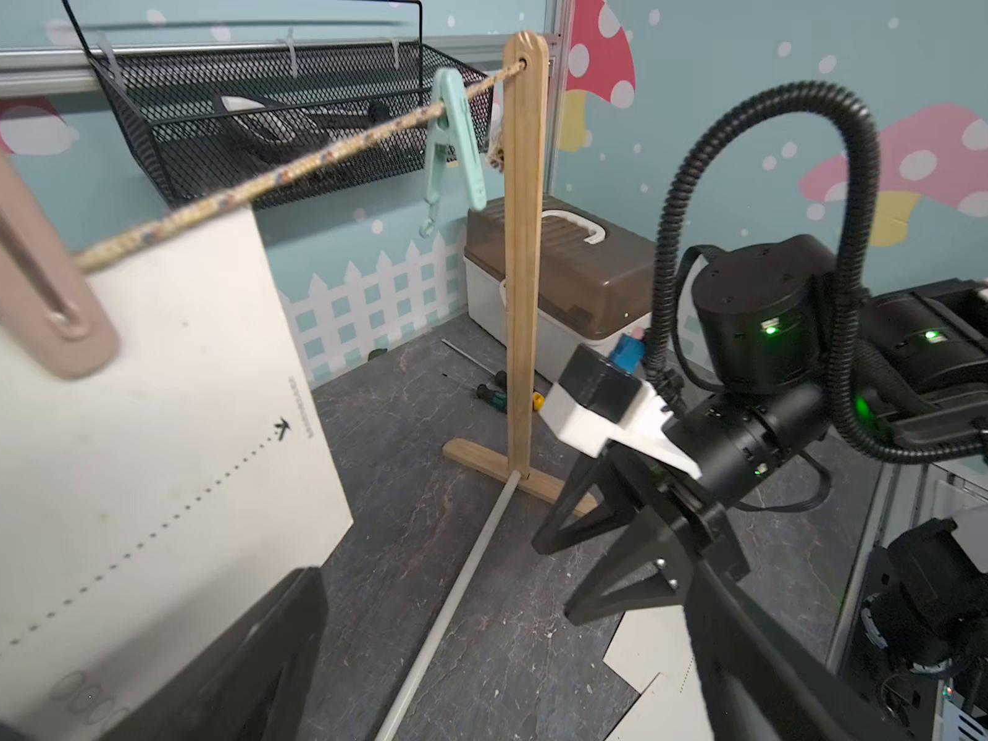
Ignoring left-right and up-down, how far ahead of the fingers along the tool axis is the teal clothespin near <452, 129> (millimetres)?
163 millimetres
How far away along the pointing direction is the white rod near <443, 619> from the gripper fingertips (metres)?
0.199 metres
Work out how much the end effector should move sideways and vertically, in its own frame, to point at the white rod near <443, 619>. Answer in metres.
0.057 metres to the left and 0.318 metres down
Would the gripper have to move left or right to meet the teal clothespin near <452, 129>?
left
